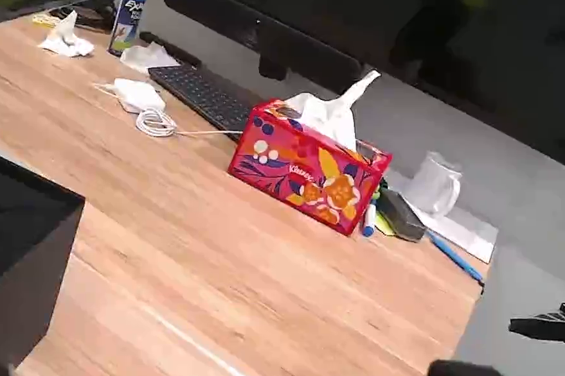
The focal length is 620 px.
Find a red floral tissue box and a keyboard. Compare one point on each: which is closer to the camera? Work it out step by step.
Red floral tissue box: pixel (283, 159), depth ≈ 99.1 cm
Keyboard: pixel (215, 97), depth ≈ 130.9 cm
Depths: 99.1 < 130.9
Answer: red floral tissue box
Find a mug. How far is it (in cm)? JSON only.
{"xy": [432, 190], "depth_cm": 117.3}
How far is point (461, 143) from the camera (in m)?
1.27
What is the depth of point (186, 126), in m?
1.15
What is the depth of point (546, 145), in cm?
106.8
